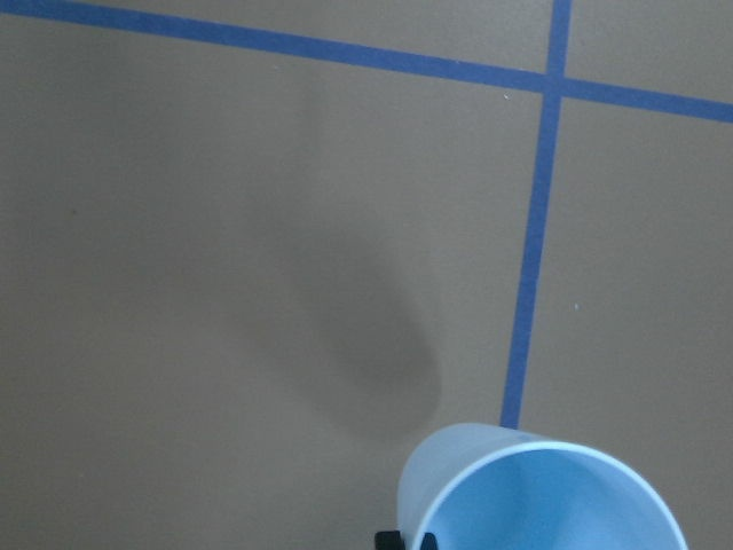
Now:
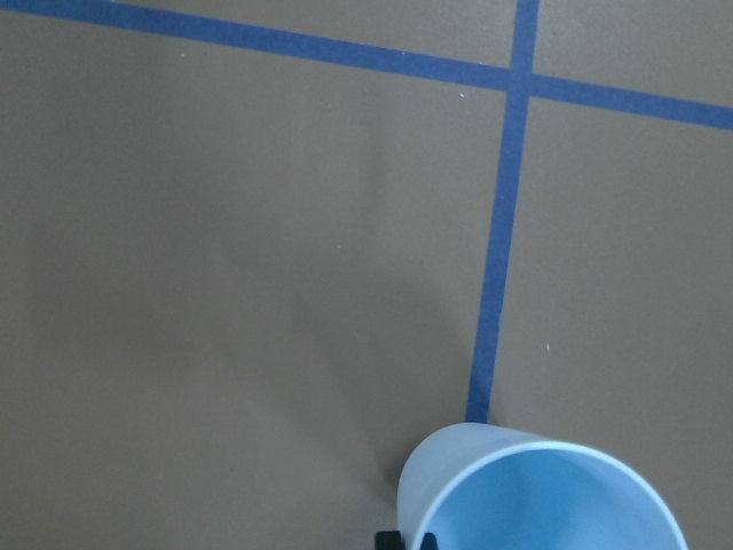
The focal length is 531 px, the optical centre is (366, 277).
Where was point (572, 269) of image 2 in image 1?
[597, 244]
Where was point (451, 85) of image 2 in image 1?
[496, 88]
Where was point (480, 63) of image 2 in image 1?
[520, 69]
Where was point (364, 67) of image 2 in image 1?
[423, 74]
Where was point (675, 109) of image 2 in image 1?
[685, 106]
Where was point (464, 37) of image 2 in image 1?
[506, 47]
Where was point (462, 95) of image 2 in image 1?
[504, 97]
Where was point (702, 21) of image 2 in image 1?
[709, 29]
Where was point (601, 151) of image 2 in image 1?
[623, 143]
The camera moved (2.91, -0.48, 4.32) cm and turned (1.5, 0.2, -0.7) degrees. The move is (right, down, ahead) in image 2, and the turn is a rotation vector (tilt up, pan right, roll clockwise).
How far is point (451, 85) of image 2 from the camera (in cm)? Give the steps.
In image 1: (496, 88)
Lens distortion: small
Without the rotation = (496, 88) rotated by (-1.5, -0.2, 0.7) degrees = (495, 105)
Disparity in x = 495 - 451 = 44 px
Pixels from centre = 495 - 366 = 129 px
Depth = (focal length × move right - pixels from centre × move ahead) / disparity = (531 × 2.91 - 129 × 4.32) / 44 = (1545.21 - 557.28) / 44 = 987.93 / 44 = 22.5 cm
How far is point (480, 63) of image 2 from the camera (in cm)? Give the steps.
In image 1: (520, 69)
Lens distortion: small
Without the rotation = (520, 69) rotated by (-1.5, -0.2, 0.7) degrees = (519, 87)
Disparity in x = 519 - 480 = 39 px
Pixels from centre = 519 - 366 = 153 px
Depth = (focal length × move right - pixels from centre × move ahead) / disparity = (531 × 2.91 - 153 × 4.32) / 39 = (1545.21 - 660.96) / 39 = 884.25 / 39 = 22.7 cm
